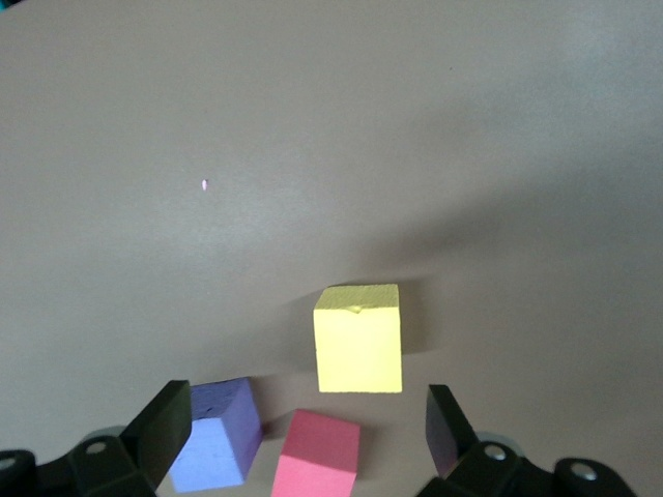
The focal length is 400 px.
From where the picture was taken, pixel (449,395) is about 13.8 centimetres away.
From where the picture was taken, pixel (221,291) is about 34.6 centimetres away.
From where the picture was taken, pixel (86,280) is about 35.9 centimetres away.
From where the picture was taken, pixel (207,295) is about 34.9 centimetres away.
From where the picture was taken, pixel (46,404) is about 39.0 centimetres away.
